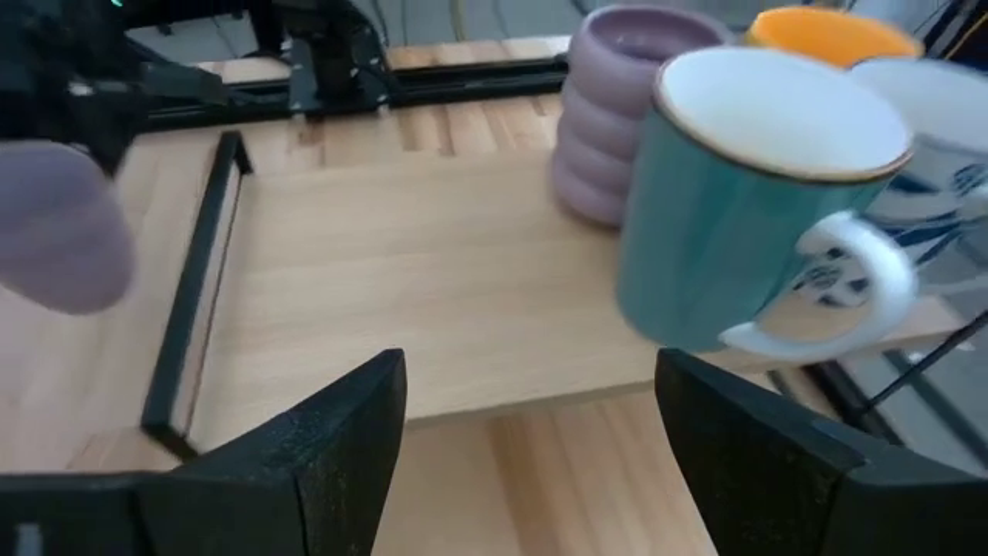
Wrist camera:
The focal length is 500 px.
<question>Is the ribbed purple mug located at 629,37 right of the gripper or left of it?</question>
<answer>right</answer>
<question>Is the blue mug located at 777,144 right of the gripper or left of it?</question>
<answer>right</answer>
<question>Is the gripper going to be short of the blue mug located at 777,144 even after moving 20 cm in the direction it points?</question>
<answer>No</answer>
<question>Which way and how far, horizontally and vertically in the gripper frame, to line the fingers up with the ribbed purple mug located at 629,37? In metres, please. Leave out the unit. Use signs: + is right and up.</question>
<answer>(0.070, 0.086)</answer>
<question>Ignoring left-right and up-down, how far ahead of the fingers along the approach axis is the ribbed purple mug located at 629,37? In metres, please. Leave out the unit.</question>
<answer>0.223</answer>
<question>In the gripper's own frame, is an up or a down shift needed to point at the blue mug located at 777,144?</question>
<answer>up</answer>
